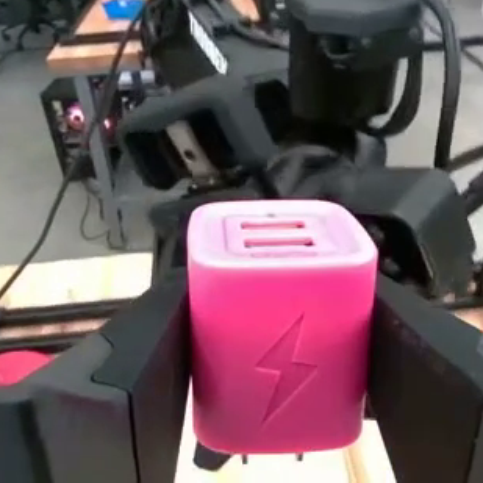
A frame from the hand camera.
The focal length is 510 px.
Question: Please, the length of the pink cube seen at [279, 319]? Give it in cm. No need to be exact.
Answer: ~5 cm

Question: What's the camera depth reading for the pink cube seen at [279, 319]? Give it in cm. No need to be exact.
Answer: ~8 cm

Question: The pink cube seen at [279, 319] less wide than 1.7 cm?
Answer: no

